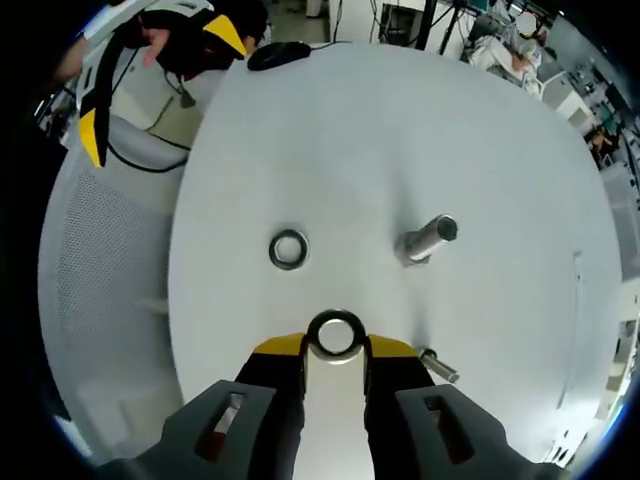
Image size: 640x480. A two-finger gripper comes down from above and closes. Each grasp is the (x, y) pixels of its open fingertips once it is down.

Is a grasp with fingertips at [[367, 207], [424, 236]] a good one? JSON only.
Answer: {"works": false, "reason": "finger_hits_object"}

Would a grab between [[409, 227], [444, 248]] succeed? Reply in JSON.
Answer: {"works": true}

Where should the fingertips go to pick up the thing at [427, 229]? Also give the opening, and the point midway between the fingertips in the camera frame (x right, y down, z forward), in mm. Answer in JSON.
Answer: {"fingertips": [[399, 212], [447, 273]], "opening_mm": 57, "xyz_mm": [68, 0, 141]}

